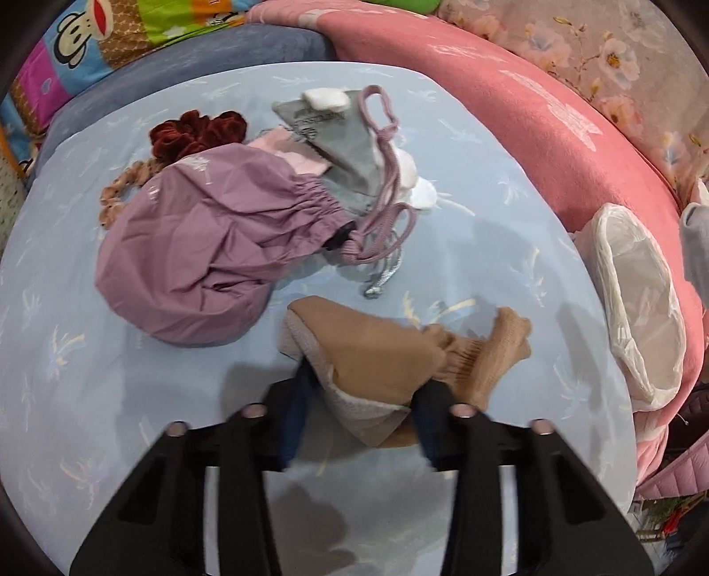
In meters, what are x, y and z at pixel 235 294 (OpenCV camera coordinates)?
(-0.056, 0.002, 0.113)

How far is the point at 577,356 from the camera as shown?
150mm

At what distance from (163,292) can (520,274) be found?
0.214 meters

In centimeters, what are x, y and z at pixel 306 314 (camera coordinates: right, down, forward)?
(-2.2, 1.0, 10.8)

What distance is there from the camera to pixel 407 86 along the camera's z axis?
0.927ft

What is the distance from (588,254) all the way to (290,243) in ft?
0.903

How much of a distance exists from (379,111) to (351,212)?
16.8cm

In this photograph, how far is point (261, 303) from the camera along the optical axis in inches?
4.98

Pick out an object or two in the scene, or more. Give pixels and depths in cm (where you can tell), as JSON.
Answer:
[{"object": "tan sock", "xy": [390, 355], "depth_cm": 9.6}, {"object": "grey pouch", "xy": [337, 133], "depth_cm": 13.0}, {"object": "light blue tabletop", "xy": [132, 398]}, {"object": "bin", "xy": [638, 306]}, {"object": "dark red scrunchie", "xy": [194, 131], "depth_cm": 16.0}, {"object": "purple drawstring pouch", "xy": [207, 248], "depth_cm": 11.6}]

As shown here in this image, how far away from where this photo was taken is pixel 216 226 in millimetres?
122

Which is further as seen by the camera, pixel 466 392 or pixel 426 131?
pixel 426 131

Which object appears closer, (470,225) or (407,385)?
(407,385)

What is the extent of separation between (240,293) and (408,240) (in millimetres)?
103

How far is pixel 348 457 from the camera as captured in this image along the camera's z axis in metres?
0.108

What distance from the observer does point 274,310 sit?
13.3cm

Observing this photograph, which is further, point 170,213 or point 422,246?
point 422,246

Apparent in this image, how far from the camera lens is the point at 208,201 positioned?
12.4cm

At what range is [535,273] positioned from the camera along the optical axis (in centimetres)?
17.4
